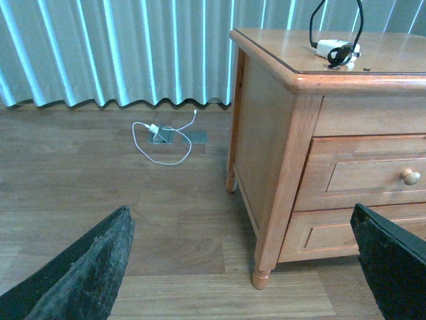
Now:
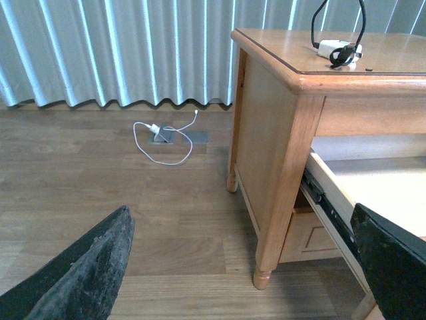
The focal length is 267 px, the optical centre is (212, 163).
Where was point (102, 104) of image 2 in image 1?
[101, 104]
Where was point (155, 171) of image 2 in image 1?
[154, 170]
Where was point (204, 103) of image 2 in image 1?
[203, 102]
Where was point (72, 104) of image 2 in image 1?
[71, 104]
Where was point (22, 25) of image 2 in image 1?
[20, 24]
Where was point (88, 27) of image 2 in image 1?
[87, 26]
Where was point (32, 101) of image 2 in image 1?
[31, 101]
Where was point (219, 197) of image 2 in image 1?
[218, 197]
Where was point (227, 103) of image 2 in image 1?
[226, 103]
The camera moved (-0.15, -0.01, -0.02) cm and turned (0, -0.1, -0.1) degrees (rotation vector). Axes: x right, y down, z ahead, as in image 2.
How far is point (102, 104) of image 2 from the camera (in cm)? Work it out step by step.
In image 1: (101, 104)
Lens distortion: small
With the camera's turn undone = (101, 104) rotated by (0, 0.1, 0.1) degrees = (102, 104)
Disparity in x = 102 - 102 = 0 px, too small to triangulate
Depth ~ 144.9 cm
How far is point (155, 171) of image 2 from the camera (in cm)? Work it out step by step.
In image 1: (154, 170)
Lens distortion: small
With the camera's turn undone = (154, 170) rotated by (0, 0.1, 0.1) degrees = (154, 170)
Disparity in x = 154 - 155 = -1 px, too small to triangulate
Depth ~ 102.0 cm
